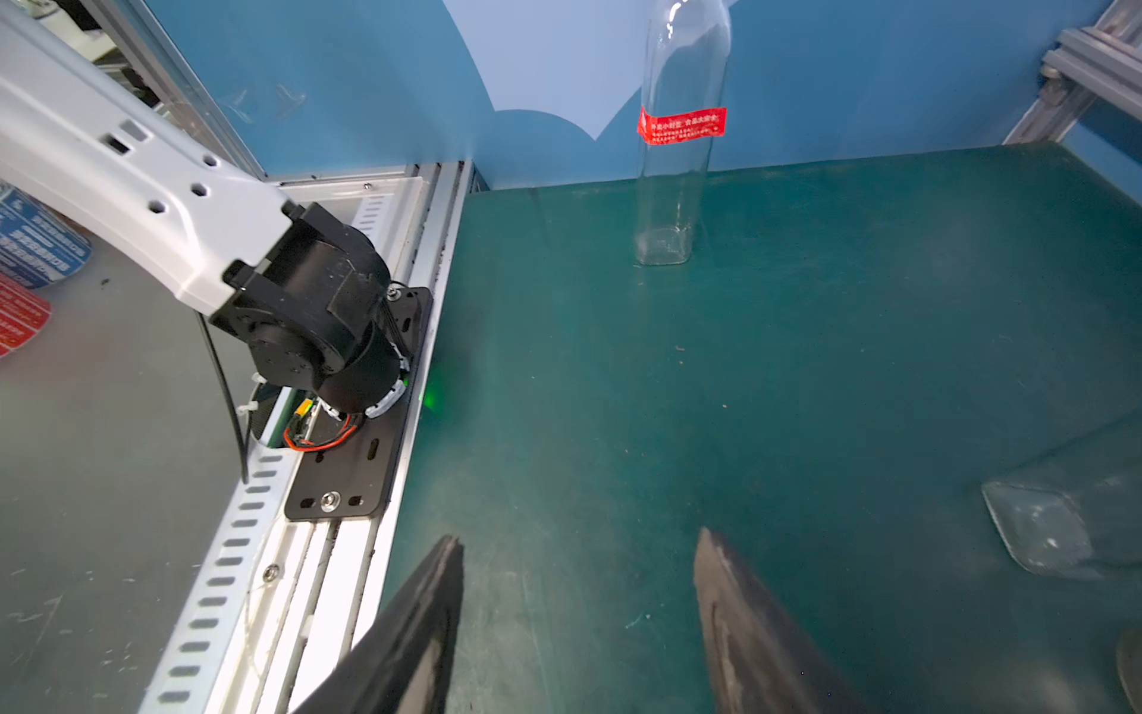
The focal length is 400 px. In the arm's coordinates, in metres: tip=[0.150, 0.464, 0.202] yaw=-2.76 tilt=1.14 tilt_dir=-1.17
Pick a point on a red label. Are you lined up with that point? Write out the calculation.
Red label: at (681, 125)
Going straight down, the gripper lands at: (584, 634)
Error right in the picture ≈ 0.078 m
Error up in the picture ≈ 0.282 m
Picture right, in the arm's axes = (cos(yaw), sin(yaw)) = (cos(-2.76), sin(-2.76)) = (-0.928, -0.372)
Picture up, in the arm's axes = (-sin(yaw), cos(yaw)) = (0.372, -0.928)
Move = error right × picture right + error up × picture up = 0.078 × (-0.928, -0.372) + 0.282 × (0.372, -0.928) = (0.033, -0.291) m
Target = tip + move = (0.150, 0.464) + (0.033, -0.291) = (0.183, 0.173) m
Length of the move = √(0.033² + (-0.291)²) = 0.293 m
Lined up (within 0.02 m)? 0.293 ≥ 0.02, so no
